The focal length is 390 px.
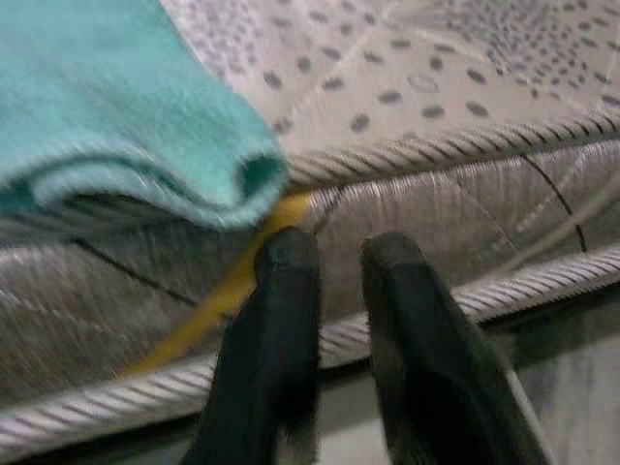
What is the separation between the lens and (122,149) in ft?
0.27

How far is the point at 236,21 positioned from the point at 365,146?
0.07 m

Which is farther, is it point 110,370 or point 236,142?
point 110,370

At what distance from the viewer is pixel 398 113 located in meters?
0.14

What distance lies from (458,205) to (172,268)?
96 mm

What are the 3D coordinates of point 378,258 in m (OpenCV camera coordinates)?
(0.015, 0.006, 0.090)

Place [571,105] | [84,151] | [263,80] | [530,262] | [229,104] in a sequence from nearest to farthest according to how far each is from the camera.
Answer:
[84,151], [229,104], [263,80], [571,105], [530,262]

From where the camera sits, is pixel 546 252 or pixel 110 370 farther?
pixel 546 252

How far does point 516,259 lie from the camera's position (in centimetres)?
17.2

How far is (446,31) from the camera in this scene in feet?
0.56

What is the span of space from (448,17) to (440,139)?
7.9cm

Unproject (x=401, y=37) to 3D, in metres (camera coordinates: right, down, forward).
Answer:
(0.037, -0.080, 0.163)

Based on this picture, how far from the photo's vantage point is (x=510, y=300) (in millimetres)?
177

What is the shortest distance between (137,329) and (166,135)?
0.193 ft

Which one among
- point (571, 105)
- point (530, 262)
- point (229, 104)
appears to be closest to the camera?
point (229, 104)

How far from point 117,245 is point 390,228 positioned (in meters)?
0.08

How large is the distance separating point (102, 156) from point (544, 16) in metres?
0.21

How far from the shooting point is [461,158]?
0.437 ft

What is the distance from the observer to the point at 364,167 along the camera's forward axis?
120mm

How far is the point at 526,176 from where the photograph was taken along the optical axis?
0.14 m

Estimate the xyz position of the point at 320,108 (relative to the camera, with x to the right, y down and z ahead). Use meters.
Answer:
(0.003, -0.042, 0.134)

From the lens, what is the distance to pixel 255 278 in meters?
0.12

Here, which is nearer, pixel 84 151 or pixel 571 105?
pixel 84 151
